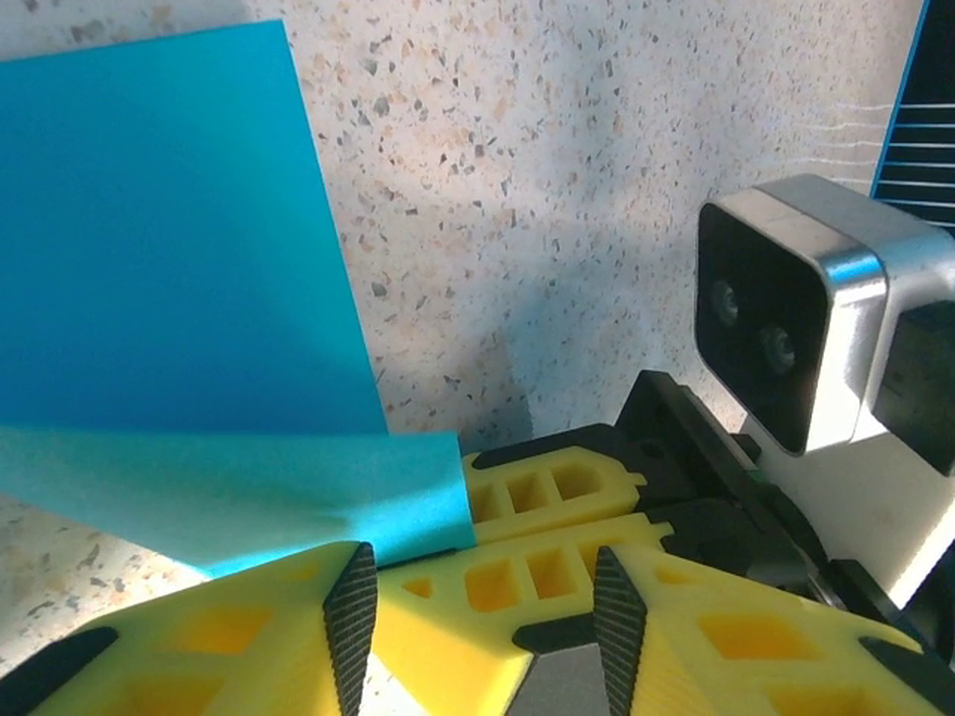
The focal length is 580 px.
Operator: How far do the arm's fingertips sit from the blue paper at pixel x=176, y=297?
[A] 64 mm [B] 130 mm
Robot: A
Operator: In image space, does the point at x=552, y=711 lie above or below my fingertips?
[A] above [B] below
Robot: B
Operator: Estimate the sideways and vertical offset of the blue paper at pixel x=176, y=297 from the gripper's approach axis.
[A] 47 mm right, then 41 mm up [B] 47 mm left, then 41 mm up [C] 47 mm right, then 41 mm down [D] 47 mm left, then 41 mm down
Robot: B
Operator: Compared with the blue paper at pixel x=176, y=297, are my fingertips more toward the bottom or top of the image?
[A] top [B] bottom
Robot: B
